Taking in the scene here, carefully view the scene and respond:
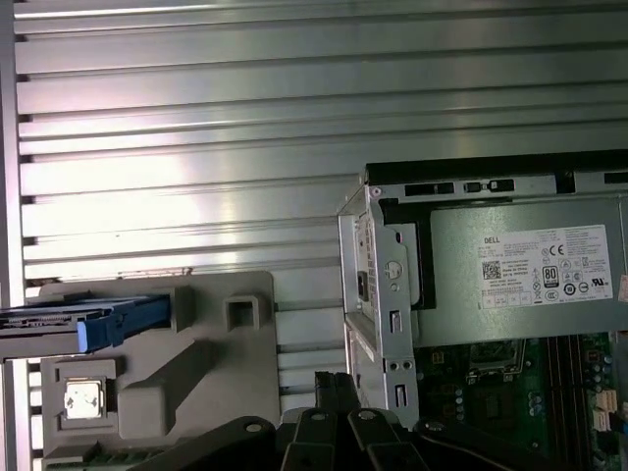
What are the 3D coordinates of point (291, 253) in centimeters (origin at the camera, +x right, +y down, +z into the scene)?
(-2.1, 1.3, 37.5)

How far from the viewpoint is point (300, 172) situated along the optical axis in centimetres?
37.8

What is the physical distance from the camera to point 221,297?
0.37 m

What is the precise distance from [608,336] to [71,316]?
444mm

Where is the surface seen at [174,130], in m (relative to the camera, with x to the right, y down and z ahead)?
(-0.136, -0.107, 0.377)

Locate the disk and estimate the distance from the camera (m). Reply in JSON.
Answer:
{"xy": [89, 322], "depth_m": 0.207}

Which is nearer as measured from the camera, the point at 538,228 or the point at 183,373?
the point at 538,228

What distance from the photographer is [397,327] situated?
20.0 cm

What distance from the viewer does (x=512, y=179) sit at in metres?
0.21

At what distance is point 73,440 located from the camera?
350 millimetres

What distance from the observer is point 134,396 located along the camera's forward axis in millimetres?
222

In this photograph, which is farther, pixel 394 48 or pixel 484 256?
pixel 394 48

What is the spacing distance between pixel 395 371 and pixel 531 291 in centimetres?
9.2

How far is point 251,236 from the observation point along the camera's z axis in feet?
1.23

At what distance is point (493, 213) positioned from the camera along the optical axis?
0.22 metres

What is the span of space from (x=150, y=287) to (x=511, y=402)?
13.90 inches

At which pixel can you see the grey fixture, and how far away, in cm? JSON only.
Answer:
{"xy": [207, 368], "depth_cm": 35.5}

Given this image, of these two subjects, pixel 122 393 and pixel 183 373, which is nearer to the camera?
pixel 122 393

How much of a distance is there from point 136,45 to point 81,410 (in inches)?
13.69
